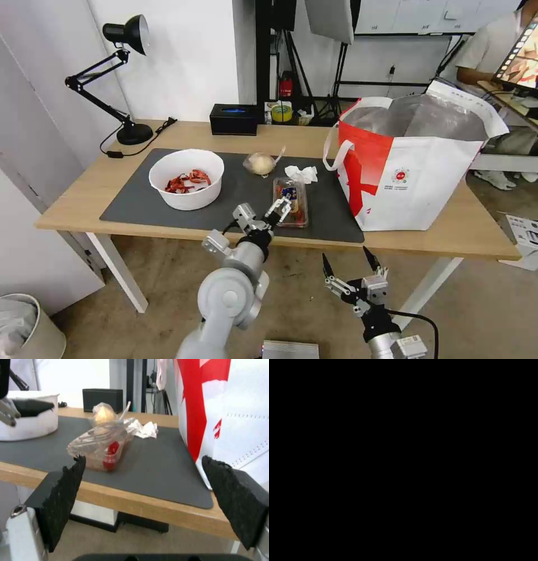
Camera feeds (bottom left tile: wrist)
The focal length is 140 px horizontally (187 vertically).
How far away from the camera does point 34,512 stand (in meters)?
0.07

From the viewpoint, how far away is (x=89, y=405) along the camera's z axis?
0.80 m

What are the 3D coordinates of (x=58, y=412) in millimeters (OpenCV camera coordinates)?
(-428, -202, 797)

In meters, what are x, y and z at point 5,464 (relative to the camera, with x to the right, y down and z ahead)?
(-0.282, 0.007, 0.306)

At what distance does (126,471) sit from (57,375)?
935 millimetres

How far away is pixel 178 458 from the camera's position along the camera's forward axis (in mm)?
350

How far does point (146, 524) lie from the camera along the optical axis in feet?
4.00

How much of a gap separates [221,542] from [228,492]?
1.36 metres

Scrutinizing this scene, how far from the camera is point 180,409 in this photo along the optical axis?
0.32 meters

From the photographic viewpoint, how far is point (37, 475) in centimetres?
27.2

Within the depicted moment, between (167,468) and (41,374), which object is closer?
(167,468)

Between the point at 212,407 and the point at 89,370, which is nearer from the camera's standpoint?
the point at 212,407

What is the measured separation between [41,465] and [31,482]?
0.04 metres

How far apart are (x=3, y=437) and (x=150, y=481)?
1.327 ft

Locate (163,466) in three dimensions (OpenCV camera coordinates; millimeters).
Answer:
(62, 11, 313)

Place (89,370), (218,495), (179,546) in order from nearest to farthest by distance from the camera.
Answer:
1. (218,495)
2. (89,370)
3. (179,546)

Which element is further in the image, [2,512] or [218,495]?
[2,512]

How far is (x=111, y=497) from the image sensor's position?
0.788 ft

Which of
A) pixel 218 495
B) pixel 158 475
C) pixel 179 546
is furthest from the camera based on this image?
pixel 179 546

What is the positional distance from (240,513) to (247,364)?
0.19 metres

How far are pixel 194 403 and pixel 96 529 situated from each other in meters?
1.14

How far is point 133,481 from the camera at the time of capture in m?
0.27

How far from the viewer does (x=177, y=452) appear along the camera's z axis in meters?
0.38
